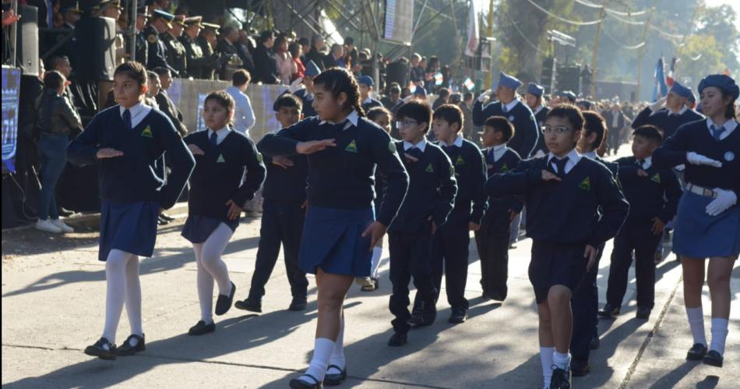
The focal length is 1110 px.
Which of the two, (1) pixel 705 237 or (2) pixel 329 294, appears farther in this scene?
(1) pixel 705 237

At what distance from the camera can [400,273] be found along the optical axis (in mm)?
7363

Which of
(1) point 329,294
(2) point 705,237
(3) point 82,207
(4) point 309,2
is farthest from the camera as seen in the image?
(4) point 309,2

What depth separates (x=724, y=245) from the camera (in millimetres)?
6867

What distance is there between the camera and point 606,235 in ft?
19.4

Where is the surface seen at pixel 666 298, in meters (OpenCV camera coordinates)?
(2.49, 0.88, 9.37)

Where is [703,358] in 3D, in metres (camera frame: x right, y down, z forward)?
(2.08, 1.02, 6.95)

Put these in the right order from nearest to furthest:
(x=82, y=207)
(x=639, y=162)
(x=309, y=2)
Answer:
(x=639, y=162) < (x=82, y=207) < (x=309, y=2)

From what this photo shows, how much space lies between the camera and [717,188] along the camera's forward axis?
689 centimetres

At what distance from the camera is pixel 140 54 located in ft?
44.3

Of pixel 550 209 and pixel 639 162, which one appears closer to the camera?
pixel 550 209

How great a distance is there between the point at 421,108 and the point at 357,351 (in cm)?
169

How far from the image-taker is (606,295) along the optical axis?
8.87 meters

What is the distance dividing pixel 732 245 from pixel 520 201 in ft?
6.89

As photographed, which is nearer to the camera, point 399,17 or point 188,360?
point 188,360

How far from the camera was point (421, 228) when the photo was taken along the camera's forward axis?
7441 millimetres

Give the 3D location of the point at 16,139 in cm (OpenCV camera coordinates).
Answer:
(-369, -57, 1162)

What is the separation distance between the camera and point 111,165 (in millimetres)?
6422

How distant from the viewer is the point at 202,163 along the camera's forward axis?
7.38 m

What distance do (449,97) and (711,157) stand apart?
13.4m

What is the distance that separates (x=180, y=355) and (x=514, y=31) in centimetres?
4616

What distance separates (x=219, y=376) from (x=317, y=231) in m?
1.06

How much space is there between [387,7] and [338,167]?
18.8 m
